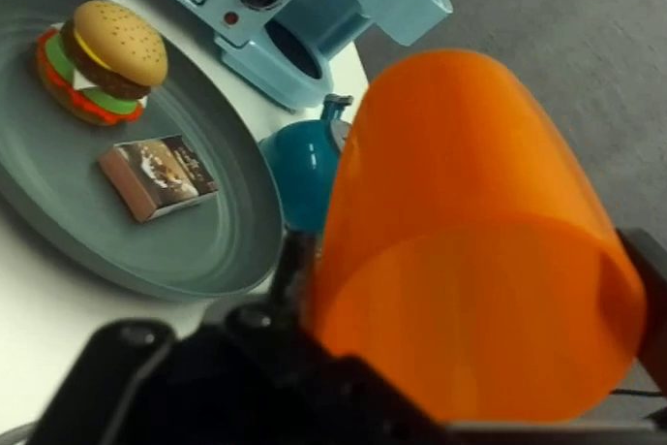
Q: The orange cup gets reached by a sideways scan starting at the image centre if the scan goes which way, right or left?
A: right
Q: If this photo were printed as a transparency, would the toy burger appear on the right or left when viewed face-up?
A: left
Q: Suppose a radar at the camera lens pinged once. Would the echo off the toy burger arrive before the echo off the orange cup?
A: no
Q: Zoomed in at the bottom of this image and scrolling up, which of the orange cup or the toy burger comes into view first?
A: the orange cup
Q: In a y-up frame laid over the photo, is the y component of the offset vector from the toy burger toward the orange cup positive or negative?
A: negative
Q: Dragging a cursor across the photo from the right edge to the left edge, which would it pass first, the toy burger or the orange cup?
A: the orange cup
